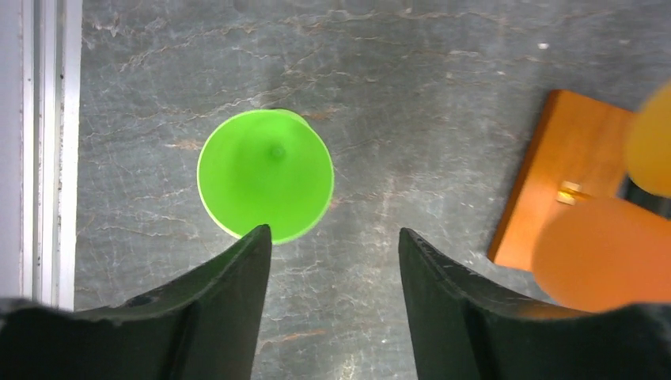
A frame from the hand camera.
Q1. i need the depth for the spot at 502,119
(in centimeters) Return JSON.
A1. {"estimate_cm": 38.7}

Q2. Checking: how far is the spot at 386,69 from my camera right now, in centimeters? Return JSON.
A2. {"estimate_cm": 35.9}

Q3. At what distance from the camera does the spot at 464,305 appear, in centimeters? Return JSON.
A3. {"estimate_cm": 7.0}

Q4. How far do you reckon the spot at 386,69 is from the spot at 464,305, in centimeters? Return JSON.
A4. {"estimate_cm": 32.7}

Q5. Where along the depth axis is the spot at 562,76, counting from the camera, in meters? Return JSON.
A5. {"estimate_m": 0.383}

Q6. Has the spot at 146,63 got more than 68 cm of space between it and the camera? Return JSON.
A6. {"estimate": false}

